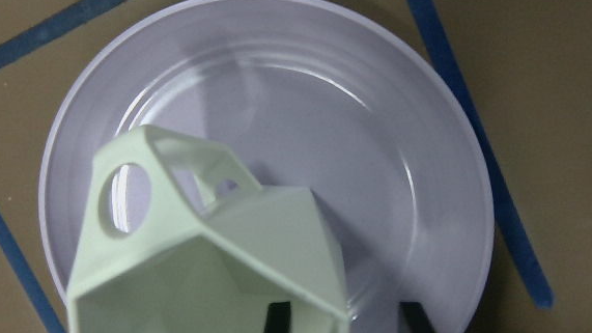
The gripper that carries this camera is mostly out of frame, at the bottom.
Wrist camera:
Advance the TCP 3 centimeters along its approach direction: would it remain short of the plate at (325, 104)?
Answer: yes
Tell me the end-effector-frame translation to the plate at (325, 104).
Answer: left: 0.7 centimeters, up: 7.3 centimeters, forward: 6.4 centimeters
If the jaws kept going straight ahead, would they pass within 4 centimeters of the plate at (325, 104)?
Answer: no
